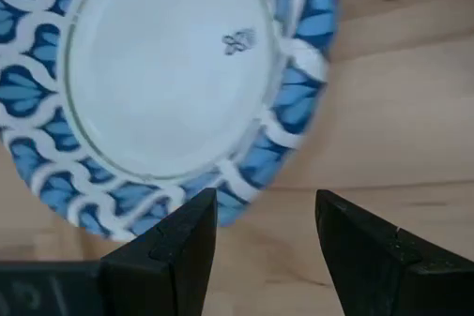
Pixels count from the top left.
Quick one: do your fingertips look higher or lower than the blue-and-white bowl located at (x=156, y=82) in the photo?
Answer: Lower
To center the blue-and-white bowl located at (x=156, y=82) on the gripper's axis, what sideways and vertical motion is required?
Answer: Left by 58 mm, then up by 30 mm
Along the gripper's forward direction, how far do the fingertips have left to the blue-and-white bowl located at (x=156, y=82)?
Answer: 80 mm
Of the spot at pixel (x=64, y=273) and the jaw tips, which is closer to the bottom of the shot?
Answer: The spot at pixel (x=64, y=273)
